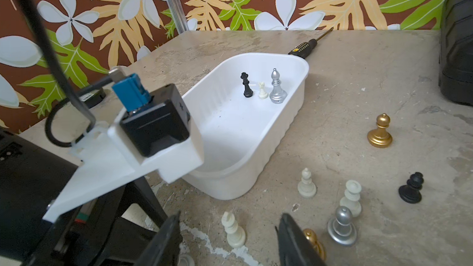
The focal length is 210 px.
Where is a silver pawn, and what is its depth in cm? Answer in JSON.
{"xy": [341, 228], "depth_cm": 18.8}
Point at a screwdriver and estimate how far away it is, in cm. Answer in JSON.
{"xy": [306, 48], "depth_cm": 44.7}
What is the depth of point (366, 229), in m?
0.198
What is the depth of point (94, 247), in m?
0.116
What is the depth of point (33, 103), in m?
0.592
